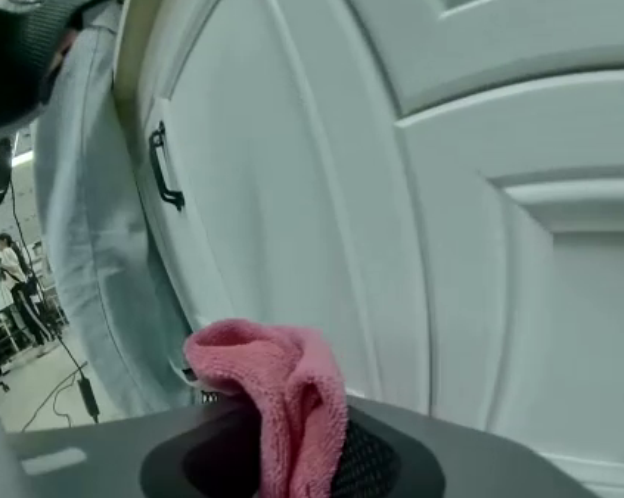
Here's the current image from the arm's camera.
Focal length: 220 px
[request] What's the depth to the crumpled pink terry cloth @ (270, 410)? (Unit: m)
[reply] Around 0.070 m.
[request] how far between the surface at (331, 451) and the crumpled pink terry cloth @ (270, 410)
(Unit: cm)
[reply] Somewhere around 3.0 cm.
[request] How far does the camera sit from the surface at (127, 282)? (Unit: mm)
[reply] It's roughly 325 mm from the lens.
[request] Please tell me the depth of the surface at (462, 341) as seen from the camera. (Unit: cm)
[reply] That's 10.7 cm.
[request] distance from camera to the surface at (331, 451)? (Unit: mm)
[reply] It's 65 mm away.
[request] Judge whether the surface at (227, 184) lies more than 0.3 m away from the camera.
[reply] No.
